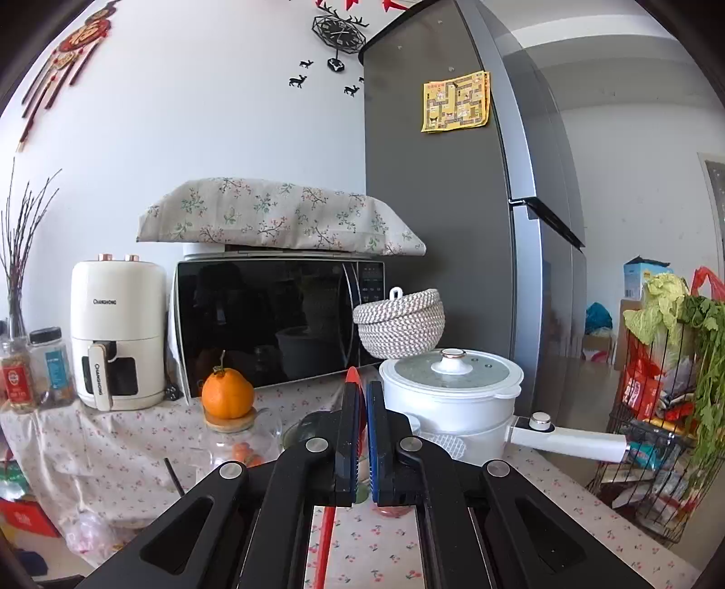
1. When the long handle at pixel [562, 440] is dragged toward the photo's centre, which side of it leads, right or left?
left
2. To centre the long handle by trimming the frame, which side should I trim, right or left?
left
